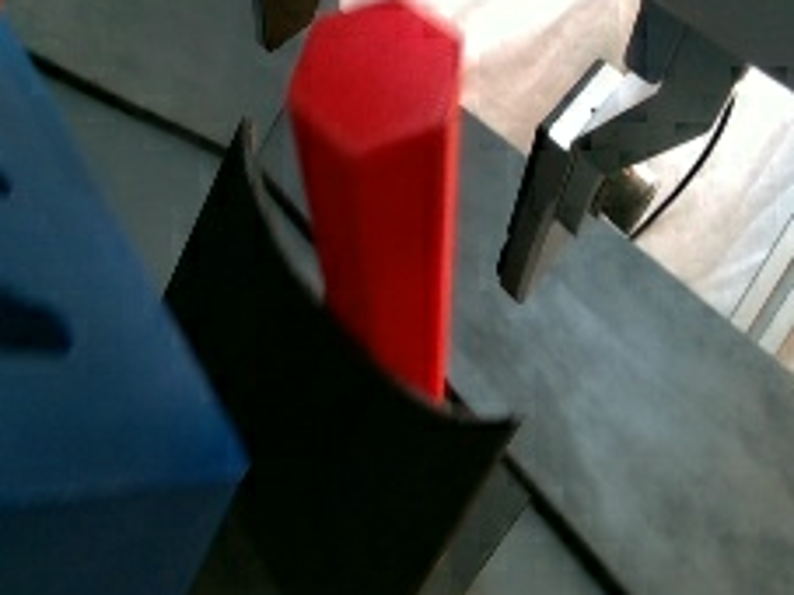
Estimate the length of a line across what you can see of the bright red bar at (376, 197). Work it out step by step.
True span ≈ 3.4 cm
Edges: (310, 196), (453, 200)
Span in pixels = √((453 - 310)² + (200 - 196)²) = 143 px
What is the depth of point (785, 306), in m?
0.440
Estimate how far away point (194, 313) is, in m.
0.193
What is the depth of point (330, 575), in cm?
15.3
